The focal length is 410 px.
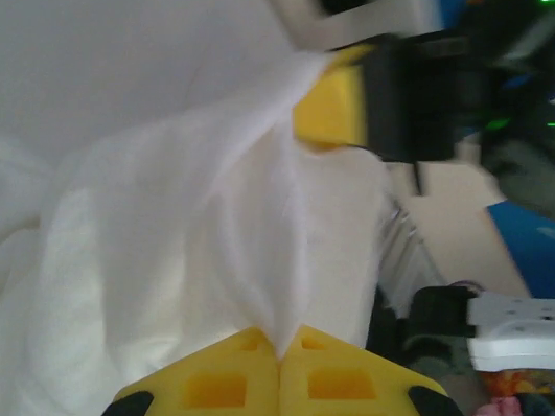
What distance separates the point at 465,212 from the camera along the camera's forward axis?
2.253 feet

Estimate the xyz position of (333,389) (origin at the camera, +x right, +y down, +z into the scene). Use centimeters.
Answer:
(1.0, 3.2, 7.4)

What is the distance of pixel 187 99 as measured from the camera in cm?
43.0

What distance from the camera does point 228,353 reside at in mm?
77

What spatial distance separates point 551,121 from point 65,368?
298 millimetres

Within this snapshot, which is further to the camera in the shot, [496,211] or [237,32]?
[496,211]

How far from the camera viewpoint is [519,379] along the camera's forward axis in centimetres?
66.3

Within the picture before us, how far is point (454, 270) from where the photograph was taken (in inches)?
29.37

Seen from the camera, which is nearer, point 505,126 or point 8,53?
point 505,126

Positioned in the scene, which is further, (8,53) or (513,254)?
(513,254)

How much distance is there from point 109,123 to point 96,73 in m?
0.05

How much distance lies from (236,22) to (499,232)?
52.5 cm

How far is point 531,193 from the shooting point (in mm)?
263

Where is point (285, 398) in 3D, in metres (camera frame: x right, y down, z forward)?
(0.001, 0.029, 0.063)

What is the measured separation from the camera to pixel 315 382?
0.235ft

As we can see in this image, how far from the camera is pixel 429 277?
0.72m

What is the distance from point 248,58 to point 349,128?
0.40m
